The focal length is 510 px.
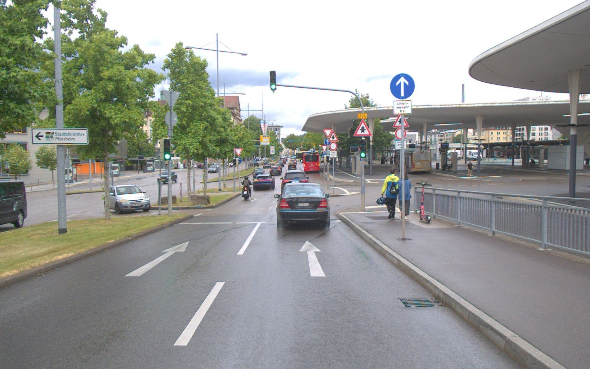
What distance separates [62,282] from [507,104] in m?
54.6

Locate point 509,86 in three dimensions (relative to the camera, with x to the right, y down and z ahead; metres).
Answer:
(15.10, -6.59, 35.82)

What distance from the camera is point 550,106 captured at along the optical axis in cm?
5423

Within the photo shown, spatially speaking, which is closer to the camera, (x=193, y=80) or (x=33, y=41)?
(x=33, y=41)

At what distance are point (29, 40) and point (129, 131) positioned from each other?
7.90 m

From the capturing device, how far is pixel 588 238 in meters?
8.58

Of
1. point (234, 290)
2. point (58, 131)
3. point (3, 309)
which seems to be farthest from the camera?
point (58, 131)

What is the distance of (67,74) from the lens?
1704 centimetres

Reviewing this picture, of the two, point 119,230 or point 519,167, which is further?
point 519,167

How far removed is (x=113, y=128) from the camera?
58.1ft

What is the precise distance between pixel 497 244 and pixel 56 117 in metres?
14.7

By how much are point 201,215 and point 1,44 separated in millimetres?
13822

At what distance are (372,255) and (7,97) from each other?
8058 mm

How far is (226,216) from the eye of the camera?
21558 mm

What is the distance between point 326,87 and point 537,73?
42.3 feet

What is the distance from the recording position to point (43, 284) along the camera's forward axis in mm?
7694

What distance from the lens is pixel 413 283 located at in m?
7.71

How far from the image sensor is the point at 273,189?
46780 millimetres

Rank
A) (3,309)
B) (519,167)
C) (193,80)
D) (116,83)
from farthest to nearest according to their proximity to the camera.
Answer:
1. (519,167)
2. (193,80)
3. (116,83)
4. (3,309)

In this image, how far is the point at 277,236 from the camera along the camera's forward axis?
46.6 feet

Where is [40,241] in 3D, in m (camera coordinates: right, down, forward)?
(-6.46, 1.37, 12.98)

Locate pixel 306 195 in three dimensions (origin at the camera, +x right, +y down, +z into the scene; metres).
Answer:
(0.36, 0.31, 15.57)

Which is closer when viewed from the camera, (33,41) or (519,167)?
(33,41)
